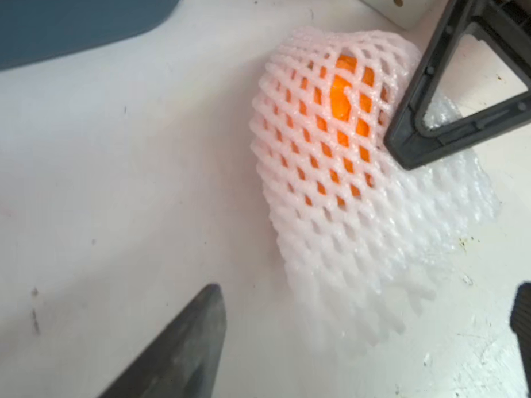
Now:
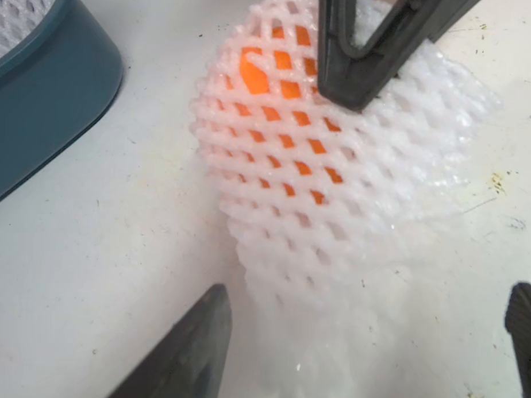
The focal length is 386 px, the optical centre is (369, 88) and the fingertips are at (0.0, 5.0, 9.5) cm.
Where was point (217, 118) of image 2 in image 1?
[296, 117]
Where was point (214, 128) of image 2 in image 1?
[289, 123]
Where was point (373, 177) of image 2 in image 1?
[403, 222]
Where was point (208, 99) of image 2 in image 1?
[290, 94]
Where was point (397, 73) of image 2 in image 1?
[443, 159]
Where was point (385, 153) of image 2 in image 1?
[416, 209]
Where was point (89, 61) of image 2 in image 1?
out of view
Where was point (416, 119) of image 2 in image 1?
[445, 197]
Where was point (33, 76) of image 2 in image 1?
out of view
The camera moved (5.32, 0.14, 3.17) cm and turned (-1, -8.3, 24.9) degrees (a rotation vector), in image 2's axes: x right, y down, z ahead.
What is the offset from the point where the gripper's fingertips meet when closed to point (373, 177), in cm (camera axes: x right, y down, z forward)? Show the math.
Same point in image 1: (403, 222)
Lens distortion: small
With the camera's turn undone = (403, 222) rotated by (1, 8.3, -24.9) degrees = (512, 179)
Parallax in x = 512 - 373 = 139 px
Pixels from centre = 512 - 369 = 143 px
Depth = (focal length * move right - pixels from centre * move ahead) / parallax = (386 * 5.32 - 143 * 3.17) / 139 = (2053.52 - 453.31) / 139 = 1600.21 / 139 = 11.5 cm
Right of the camera ≈ 0.1 cm
Down from the camera ≈ 2.5 cm
From the fingertips = (right, down, depth) - fingertips = (0.1, 2.5, 11.5) - (0.0, 5.0, 9.5) = (0.1, -2.5, 2.0) cm
Between the fingers? no
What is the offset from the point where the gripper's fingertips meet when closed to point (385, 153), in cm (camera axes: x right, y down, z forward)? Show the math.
Same point in image 1: (416, 209)
Lens distortion: small
With the camera's turn undone = (416, 209) rotated by (1, 8.3, -24.9) degrees = (519, 162)
Parallax in x = 519 - 385 = 134 px
Pixels from centre = 519 - 369 = 150 px
Depth = (focal length * move right - pixels from centre * move ahead) / parallax = (386 * 5.32 - 150 * 3.17) / 134 = (2053.52 - 475.5) / 134 = 1578.02 / 134 = 11.8 cm
Right of the camera ≈ 0.5 cm
Down from the camera ≈ 1.8 cm
From the fingertips = (right, down, depth) - fingertips = (0.5, 1.8, 11.8) - (0.0, 5.0, 9.5) = (0.5, -3.2, 2.3) cm
Between the fingers? no
